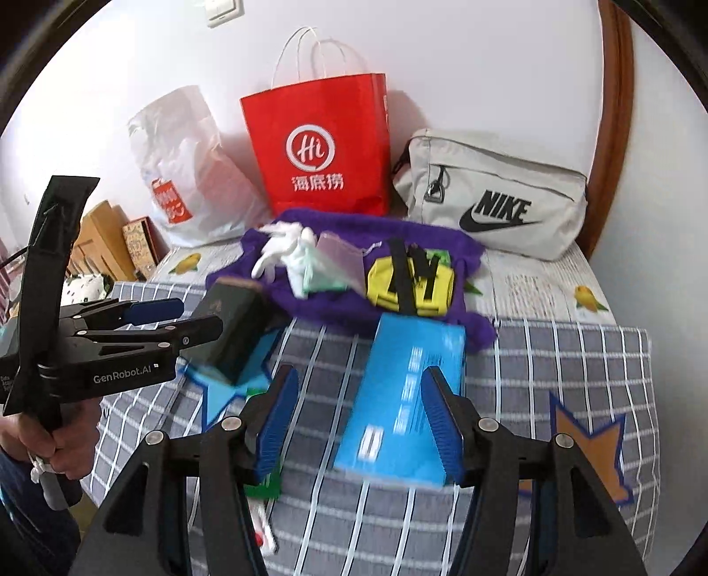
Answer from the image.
- What distance is the spot at (x=497, y=324) from the camera at, in cm? No need to be exact. Leave out the unit.
= 31
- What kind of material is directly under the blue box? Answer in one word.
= Cloth
- What distance is the spot at (x=230, y=253) from the camera at, in cm? No need to be exact. Leave out the unit.
= 48
- Say the depth of the purple towel near (x=442, y=239). Use cm. No need to be exact. Leave out the unit.
= 40
- From the camera's point of view, is the spot at (x=302, y=172) or the blue box near (x=398, y=398) farther away?
= spot at (x=302, y=172)
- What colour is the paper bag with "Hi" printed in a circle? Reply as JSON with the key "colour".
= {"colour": "red"}
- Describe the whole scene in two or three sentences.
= A table against a white wall holds boxes, fabric and a yellow and black item, with three bags standing at the back, one of them marked Nike. Black gripper jaws with blue pads reach in from the bottom of the view. At the left, a hand is holding another black gripper device labelled GenRobot.
